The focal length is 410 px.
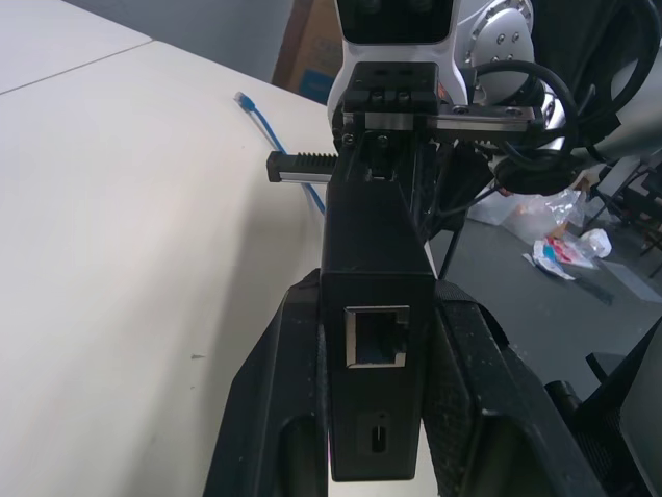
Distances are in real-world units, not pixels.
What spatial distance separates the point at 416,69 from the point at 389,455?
140 mm

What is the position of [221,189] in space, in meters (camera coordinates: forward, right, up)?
(0.329, -0.088, 0.047)

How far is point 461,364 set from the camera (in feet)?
0.208

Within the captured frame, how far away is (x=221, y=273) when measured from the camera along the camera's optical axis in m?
0.256

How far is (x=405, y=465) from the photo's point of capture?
87mm

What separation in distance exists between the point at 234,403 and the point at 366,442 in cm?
3.6

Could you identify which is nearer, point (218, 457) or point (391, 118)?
point (218, 457)

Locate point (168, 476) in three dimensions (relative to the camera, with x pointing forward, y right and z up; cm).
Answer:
(15.9, -6.4, -8.9)

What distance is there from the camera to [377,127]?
0.160m

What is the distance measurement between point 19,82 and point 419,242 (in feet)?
1.323

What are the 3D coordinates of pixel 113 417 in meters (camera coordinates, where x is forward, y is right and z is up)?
(0.167, -0.089, -0.069)

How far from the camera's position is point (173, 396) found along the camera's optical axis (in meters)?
0.184

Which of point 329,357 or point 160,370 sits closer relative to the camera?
point 329,357

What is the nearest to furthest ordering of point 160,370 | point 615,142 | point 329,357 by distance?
point 329,357 → point 160,370 → point 615,142

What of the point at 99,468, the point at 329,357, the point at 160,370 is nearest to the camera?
the point at 329,357

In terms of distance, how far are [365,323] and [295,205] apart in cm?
28.3

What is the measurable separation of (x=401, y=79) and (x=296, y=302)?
0.116 metres

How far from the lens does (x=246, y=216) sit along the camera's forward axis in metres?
0.314

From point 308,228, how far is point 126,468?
211mm

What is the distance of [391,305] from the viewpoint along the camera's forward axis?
7.3cm

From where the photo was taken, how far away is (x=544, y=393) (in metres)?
0.061

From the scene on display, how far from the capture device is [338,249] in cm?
7.9

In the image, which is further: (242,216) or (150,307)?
(242,216)
